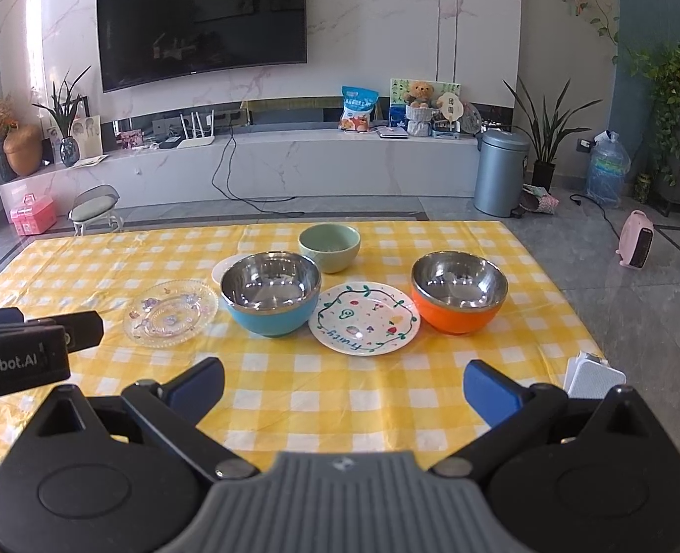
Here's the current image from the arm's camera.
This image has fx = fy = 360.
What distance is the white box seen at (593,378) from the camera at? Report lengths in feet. 1.0 ft
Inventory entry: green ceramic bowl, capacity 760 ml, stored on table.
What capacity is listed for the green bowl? The green bowl's listed capacity is 760 ml.
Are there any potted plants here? Yes, there are leafy plants in the background.
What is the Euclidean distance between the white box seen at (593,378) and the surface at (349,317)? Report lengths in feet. 1.0 ft
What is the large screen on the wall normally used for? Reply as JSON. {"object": "television", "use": "watching programmes and videos"}
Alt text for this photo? A robot gripper faces bowls and plates set out on a checked tablecloth in a living room.
